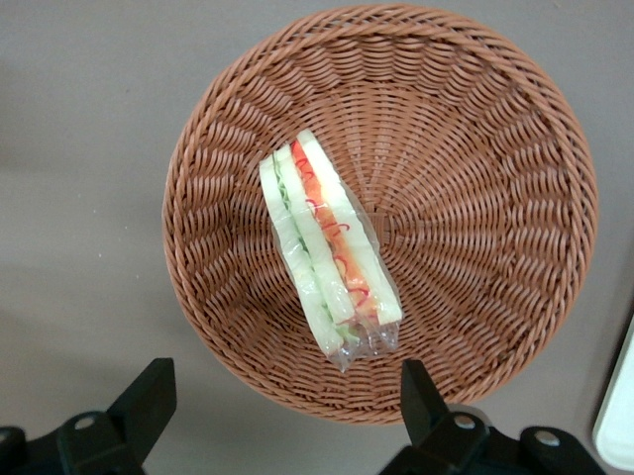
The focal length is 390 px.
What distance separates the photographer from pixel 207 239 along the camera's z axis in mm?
291

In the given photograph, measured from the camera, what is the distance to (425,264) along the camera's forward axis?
0.307 metres

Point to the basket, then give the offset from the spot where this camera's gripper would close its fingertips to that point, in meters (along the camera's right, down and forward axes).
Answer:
[475, 149], offset (0.128, -0.121, 0.121)

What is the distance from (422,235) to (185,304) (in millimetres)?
187

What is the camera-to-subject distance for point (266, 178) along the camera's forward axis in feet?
0.859

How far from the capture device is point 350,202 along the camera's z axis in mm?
229

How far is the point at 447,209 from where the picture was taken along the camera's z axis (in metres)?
0.293

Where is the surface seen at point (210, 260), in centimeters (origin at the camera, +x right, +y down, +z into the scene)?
(-8.4, 1.4, 29.4)

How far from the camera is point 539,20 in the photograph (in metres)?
0.272

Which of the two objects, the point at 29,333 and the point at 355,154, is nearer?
the point at 355,154

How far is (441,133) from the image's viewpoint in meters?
0.282

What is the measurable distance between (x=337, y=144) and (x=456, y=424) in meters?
0.224

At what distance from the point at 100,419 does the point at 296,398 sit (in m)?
0.205

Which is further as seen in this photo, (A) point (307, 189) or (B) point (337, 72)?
(B) point (337, 72)

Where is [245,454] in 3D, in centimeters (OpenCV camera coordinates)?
(-7.4, 20.9, 37.7)

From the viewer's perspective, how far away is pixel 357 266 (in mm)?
207

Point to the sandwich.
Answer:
(327, 253)

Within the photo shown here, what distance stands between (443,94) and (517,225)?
0.113 metres

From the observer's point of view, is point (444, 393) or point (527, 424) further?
point (527, 424)
